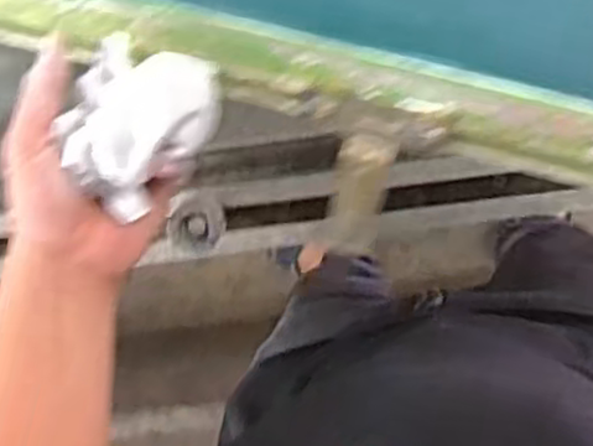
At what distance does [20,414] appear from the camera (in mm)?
459

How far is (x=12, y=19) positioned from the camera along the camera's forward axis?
0.540 meters

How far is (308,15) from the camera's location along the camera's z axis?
52.3 centimetres

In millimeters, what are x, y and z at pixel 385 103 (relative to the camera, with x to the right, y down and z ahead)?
(50, -67, 497)

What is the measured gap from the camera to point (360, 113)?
1.656ft

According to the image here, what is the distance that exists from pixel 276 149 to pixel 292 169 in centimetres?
1.9

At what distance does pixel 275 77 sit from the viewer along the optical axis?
505 millimetres

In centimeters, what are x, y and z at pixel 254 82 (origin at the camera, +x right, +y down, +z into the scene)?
(-2.4, -8.2, 51.1)

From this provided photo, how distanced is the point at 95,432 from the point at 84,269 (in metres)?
0.091

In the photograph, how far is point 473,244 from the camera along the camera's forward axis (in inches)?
57.02

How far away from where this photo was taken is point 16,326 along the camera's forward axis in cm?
47.2

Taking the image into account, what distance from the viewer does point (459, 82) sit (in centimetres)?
50.1

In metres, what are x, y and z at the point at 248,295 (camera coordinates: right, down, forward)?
(-0.085, 0.128, 1.561)

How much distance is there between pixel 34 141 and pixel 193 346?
43.30 inches

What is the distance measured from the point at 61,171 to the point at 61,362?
10.2 centimetres

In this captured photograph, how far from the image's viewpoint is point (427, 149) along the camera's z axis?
501 millimetres

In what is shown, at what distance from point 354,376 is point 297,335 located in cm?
22.0
